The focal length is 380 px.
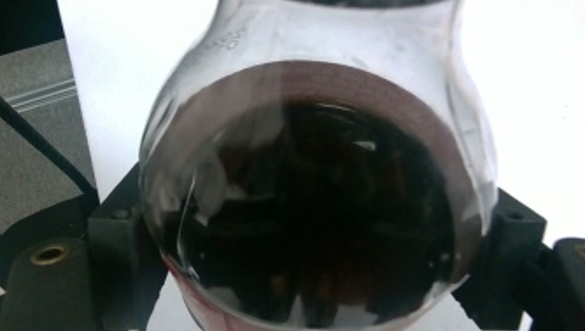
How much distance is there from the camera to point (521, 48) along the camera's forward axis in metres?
0.317

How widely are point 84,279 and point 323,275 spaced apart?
40mm

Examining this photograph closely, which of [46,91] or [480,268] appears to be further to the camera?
[46,91]

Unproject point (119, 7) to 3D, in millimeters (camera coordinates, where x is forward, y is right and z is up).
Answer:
(363, -173, 159)

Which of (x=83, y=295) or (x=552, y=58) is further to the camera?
(x=552, y=58)

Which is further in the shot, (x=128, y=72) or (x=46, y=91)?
(x=46, y=91)

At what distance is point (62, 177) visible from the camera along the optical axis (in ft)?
3.165

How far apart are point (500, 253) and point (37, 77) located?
1458 mm

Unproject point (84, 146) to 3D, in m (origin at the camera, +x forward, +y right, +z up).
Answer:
(1.020, -0.583, 0.054)

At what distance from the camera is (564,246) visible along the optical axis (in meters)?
0.074

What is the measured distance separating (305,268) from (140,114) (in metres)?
0.251

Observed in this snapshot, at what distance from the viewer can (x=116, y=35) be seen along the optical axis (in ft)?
1.107

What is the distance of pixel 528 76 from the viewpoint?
0.979 feet

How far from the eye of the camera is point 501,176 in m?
0.247

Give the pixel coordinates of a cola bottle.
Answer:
(319, 207)

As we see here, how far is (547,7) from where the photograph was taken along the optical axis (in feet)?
1.140

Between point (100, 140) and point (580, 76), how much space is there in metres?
0.357

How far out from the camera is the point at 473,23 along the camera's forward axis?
0.337 m
